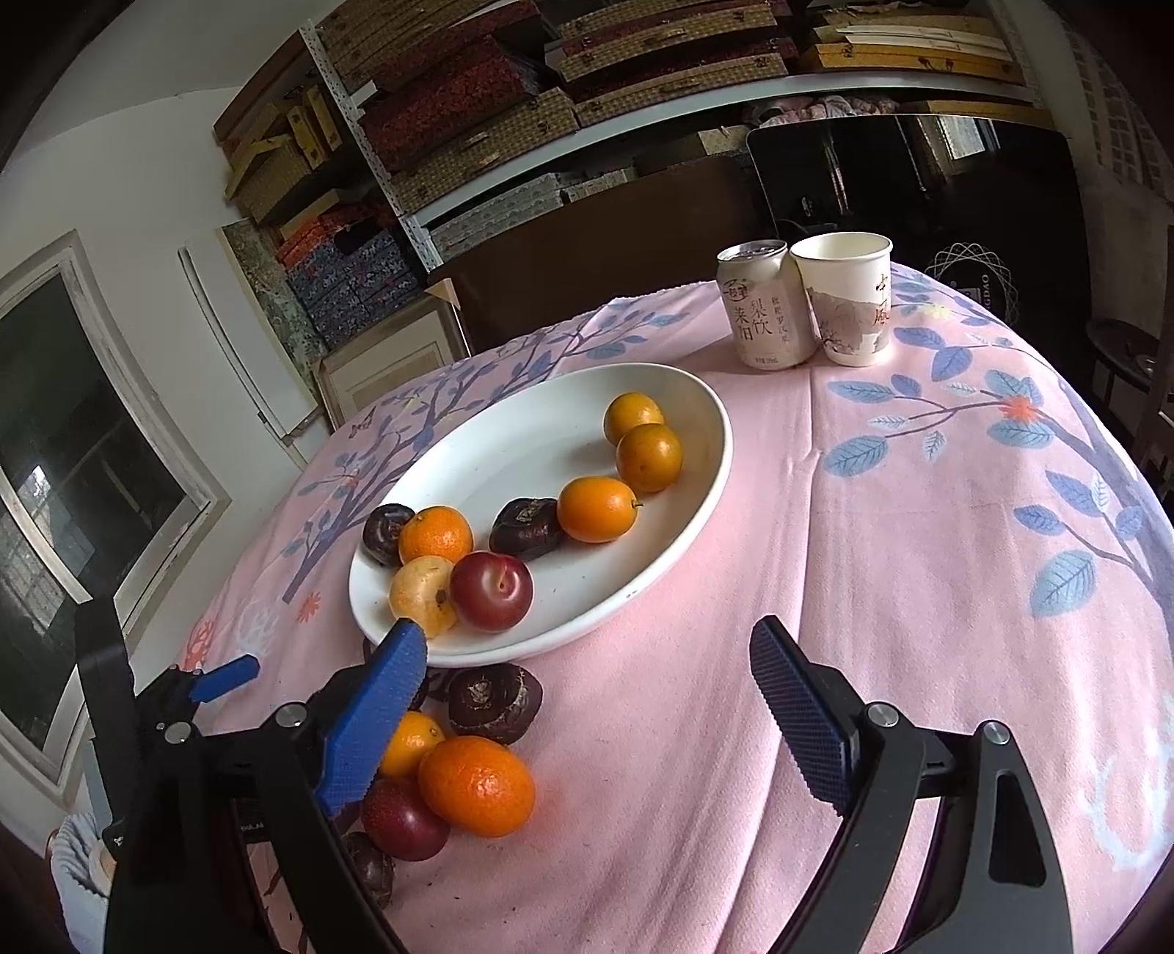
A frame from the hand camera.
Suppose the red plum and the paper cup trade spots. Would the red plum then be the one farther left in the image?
no
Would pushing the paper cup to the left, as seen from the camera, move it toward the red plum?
yes
